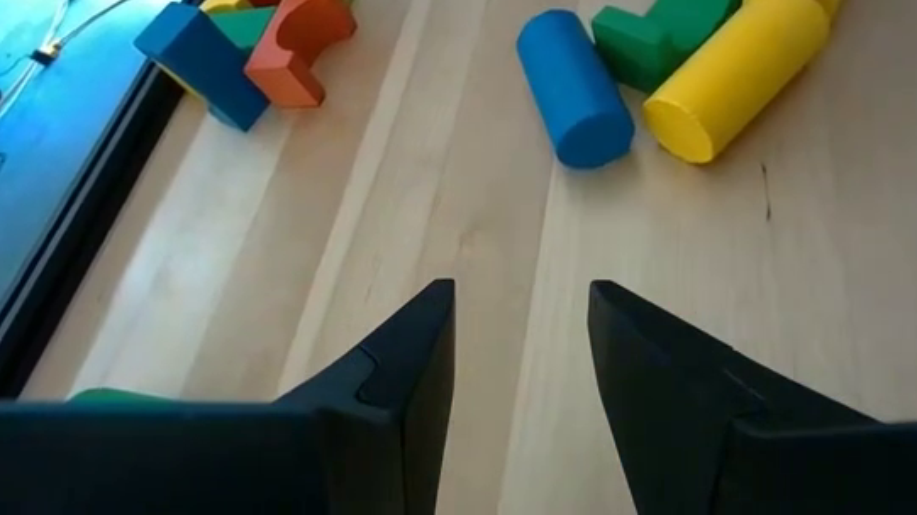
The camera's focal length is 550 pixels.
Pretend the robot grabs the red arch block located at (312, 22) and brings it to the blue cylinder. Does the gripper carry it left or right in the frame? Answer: Right
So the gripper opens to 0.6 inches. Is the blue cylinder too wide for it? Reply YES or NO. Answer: YES
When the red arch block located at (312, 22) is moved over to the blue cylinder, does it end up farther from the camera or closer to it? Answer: Closer
